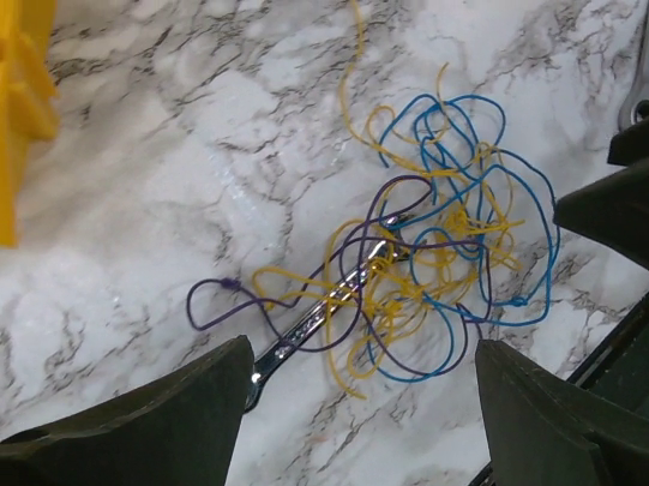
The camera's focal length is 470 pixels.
**I need the approach-axis distance from the fingertips to the yellow bin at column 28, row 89.**
6.7 cm

**distance gripper fingertips→the wrench at column 643, row 101?**
32.3 cm

**Should you shift left or right to be lined up with the yellow bin?**
left

